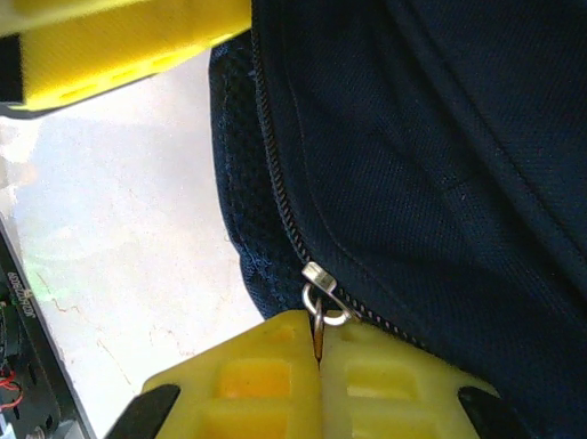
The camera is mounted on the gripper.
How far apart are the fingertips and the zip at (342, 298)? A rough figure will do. Something like 1 centimetre.
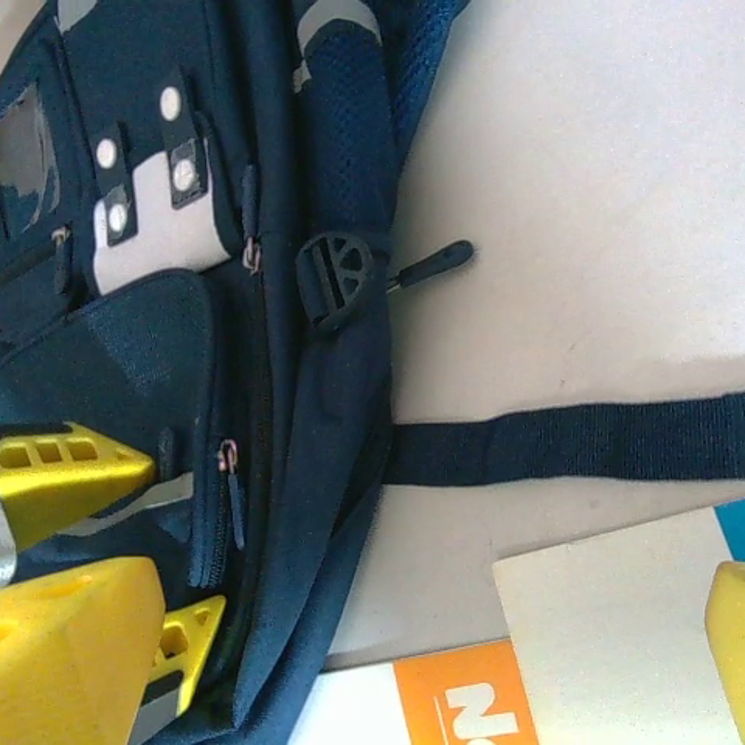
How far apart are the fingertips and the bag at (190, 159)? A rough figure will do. Something like 24 centimetres.
